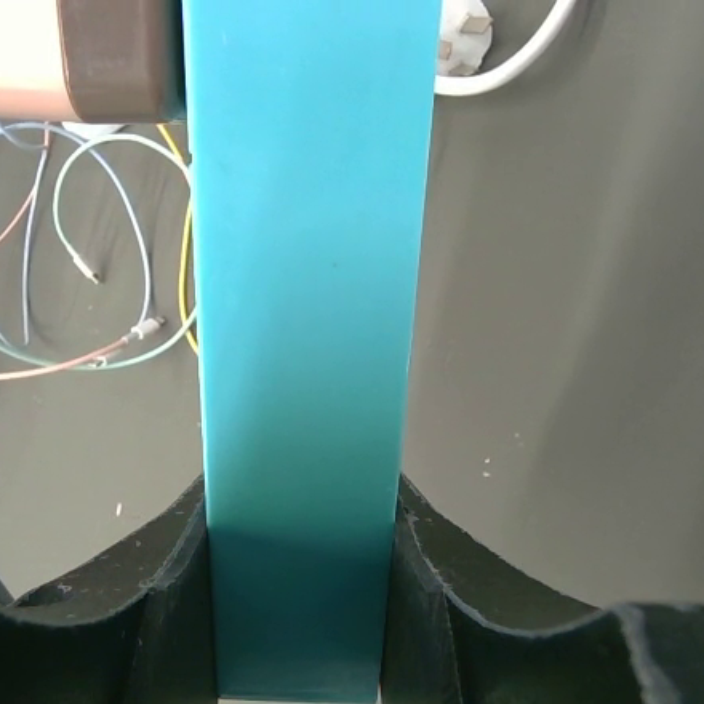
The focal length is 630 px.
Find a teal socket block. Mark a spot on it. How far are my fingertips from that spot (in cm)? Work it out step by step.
Where the fingertips would meet: pixel (302, 474), depth ≈ 14.9 cm
Teal socket block: pixel (311, 306), depth ≈ 8.7 cm
Ahead = object depth - fingertip depth = 8.7 - 14.9 = -6.2 cm
Right of the fingertips ≈ 0.3 cm
Down from the fingertips ≈ -3.2 cm
Distance = √(ahead² + right² + down²) = √((-6.2)² + 0.3² + (-3.2)²) = 7.0 cm
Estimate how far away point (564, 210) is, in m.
0.230
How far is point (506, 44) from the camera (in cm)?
25.2
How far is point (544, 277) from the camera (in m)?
0.232
